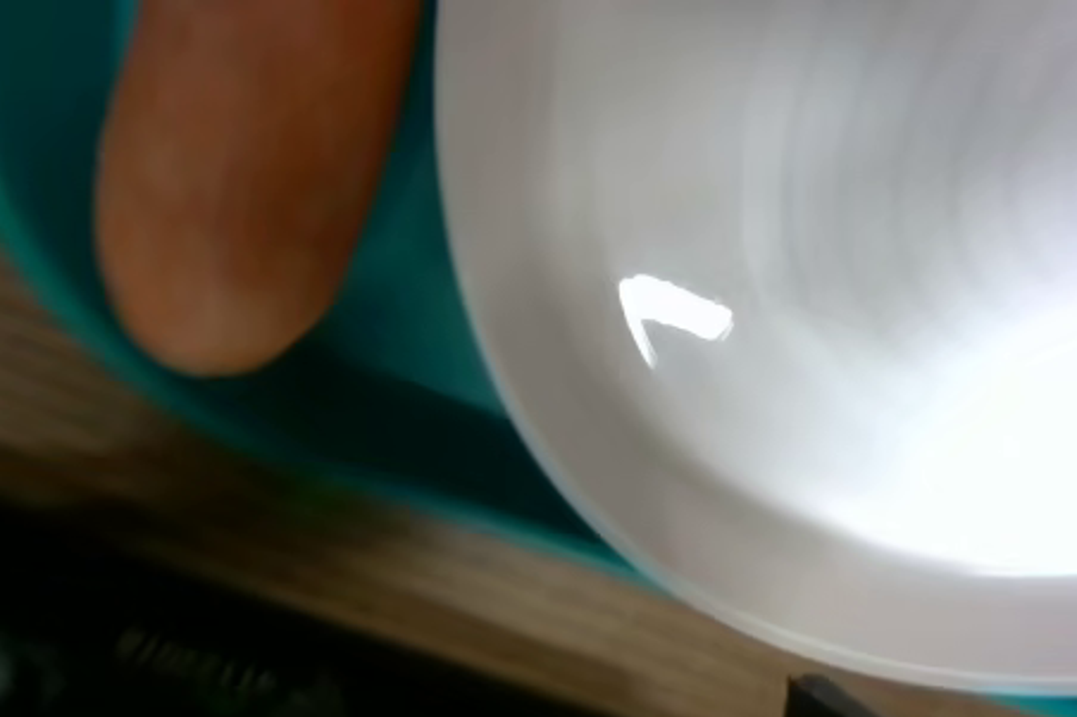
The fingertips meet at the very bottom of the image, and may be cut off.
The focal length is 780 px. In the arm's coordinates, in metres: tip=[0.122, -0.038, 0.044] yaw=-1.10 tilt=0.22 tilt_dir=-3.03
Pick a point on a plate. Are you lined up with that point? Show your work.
Plate: at (887, 241)
Where the gripper would land: (581, 471)
Gap right in the picture ≈ 0.042 m
Gap up in the picture ≈ 0.039 m
Picture right, in the arm's axes = (cos(yaw), sin(yaw)) = (cos(-1.10), sin(-1.10)) = (0.454, -0.891)
Picture up, in the arm's axes = (-sin(yaw), cos(yaw)) = (0.891, 0.454)
Move = gap right × picture right + gap up × picture up = 0.042 × (0.454, -0.891) + 0.039 × (0.891, 0.454) = (0.054, -0.020) m
Target = tip + move = (0.122, -0.038) + (0.054, -0.020) = (0.176, -0.058) m
Distance to move = √(0.054² + (-0.020)²) = 0.058 m
Lined up (within 0.02 m)? 0.058 ≥ 0.02, so no
